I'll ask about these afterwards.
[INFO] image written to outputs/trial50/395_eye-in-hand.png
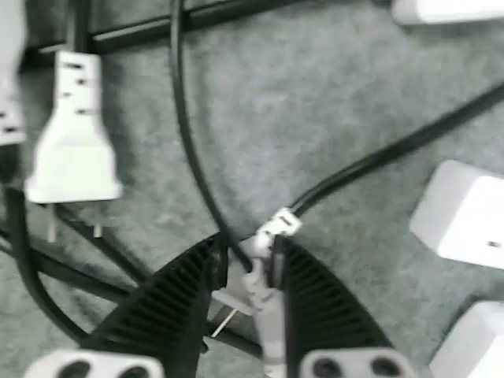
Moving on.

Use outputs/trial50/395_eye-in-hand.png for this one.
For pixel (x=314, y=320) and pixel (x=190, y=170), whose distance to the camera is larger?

pixel (x=190, y=170)

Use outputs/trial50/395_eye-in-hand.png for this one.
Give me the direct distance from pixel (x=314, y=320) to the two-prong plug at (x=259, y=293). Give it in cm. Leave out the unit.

5.8

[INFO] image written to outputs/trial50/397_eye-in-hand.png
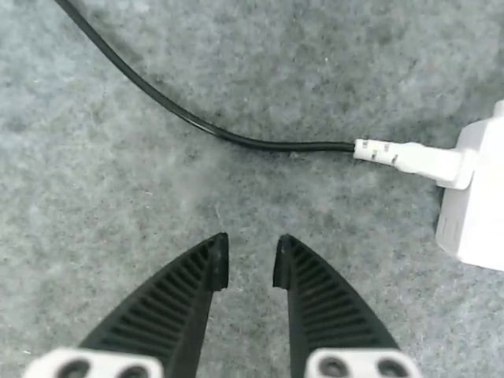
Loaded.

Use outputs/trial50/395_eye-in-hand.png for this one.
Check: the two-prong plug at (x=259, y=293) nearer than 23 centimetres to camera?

yes

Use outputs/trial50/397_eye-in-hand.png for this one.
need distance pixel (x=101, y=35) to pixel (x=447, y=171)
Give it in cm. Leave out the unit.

13.0

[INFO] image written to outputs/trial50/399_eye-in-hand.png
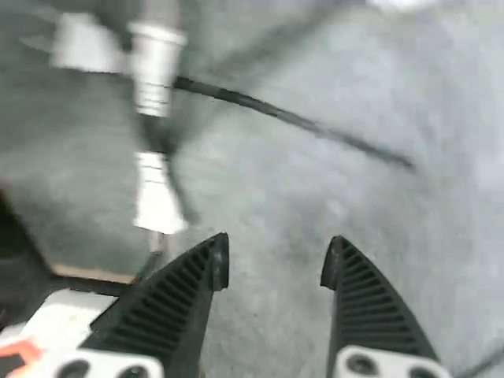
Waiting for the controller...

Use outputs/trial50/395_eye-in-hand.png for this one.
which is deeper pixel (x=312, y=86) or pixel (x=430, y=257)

pixel (x=430, y=257)

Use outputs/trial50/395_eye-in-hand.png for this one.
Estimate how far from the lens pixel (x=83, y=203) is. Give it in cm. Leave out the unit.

13.1

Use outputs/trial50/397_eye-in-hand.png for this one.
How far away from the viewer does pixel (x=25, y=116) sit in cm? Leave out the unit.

13.9

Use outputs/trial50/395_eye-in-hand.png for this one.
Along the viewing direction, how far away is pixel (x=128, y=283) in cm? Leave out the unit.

14.5

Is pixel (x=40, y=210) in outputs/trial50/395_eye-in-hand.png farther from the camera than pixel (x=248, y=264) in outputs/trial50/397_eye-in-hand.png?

no

